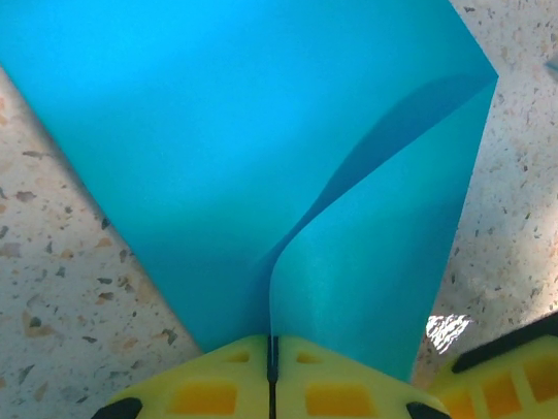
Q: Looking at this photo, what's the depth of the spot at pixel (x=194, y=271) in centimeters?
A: 8.3
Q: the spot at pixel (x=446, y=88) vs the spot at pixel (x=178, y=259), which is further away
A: spot at pixel (x=446, y=88)
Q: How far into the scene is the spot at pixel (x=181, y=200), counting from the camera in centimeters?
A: 8.0
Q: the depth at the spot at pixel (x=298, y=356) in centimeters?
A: 7.9
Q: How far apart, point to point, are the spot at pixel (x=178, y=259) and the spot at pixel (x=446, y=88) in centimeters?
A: 8.4
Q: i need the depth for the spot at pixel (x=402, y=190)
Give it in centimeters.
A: 10.6
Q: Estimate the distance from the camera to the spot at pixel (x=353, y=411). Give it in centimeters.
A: 7.1
